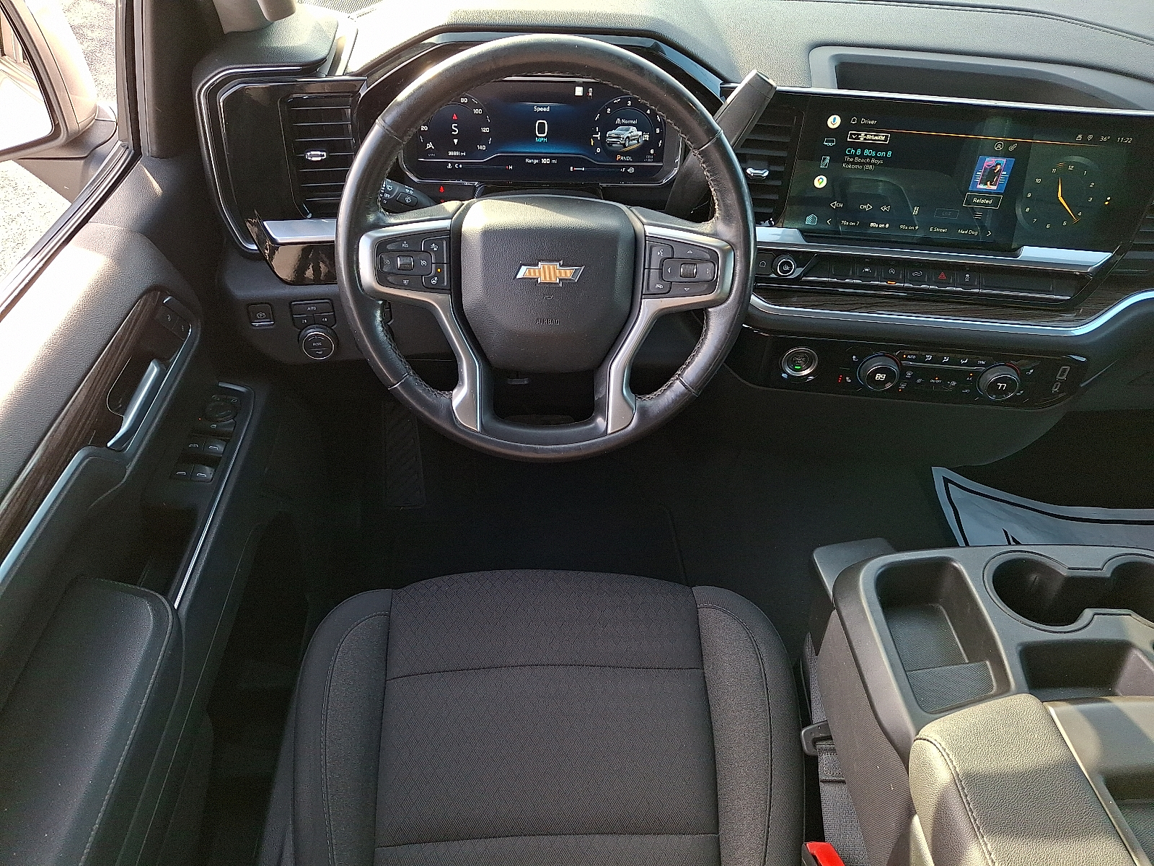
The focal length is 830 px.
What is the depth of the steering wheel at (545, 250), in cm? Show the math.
Edges: (545, 34), (545, 460)
Real size ≈ 39.9 cm
Apparent size = 460 − 34 = 426 px
Distance from the camera = focal length × real size / apparent size = 830 × 39.9 / 426 = 77.7 cm
